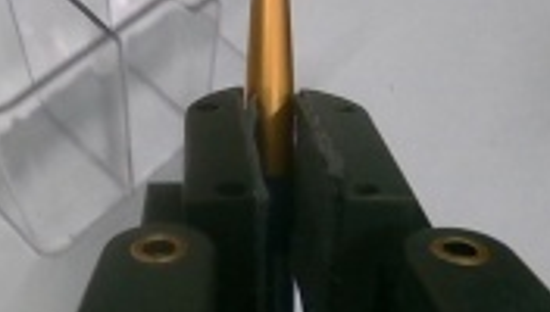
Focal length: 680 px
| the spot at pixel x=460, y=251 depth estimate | 3 inches |
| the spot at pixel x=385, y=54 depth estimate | 13 inches |
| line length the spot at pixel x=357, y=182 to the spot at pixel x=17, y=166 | 5 inches |
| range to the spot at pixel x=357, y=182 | 4 inches |
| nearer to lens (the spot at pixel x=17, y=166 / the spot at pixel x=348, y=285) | The spot at pixel x=348, y=285 |
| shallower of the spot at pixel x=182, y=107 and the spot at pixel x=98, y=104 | The spot at pixel x=98, y=104 |
